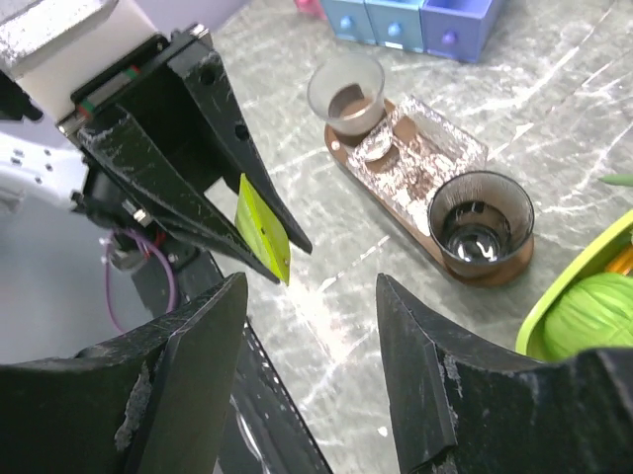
How far is the spot at 52,294 beyond the spot at 423,398 as seen from the camera?
by 561 mm
Give me the depth of the spot at 561,286.
333 mm, roughly.
Length of the straight line joining the spot at 561,286 and the spot at 488,219?
Around 88 mm.
Roughly how far is the spot at 21,332 from the spot at 52,294 in the actual scene?
Looks like 82 mm.
So how far away from us is the spot at 488,219 in this picture?
It's about 379 mm away.
Calculate the distance from the spot at 263,50 to the spot at 61,356.
~581 mm
At what distance from the camera does the spot at 61,356 appear?
593 mm or so.
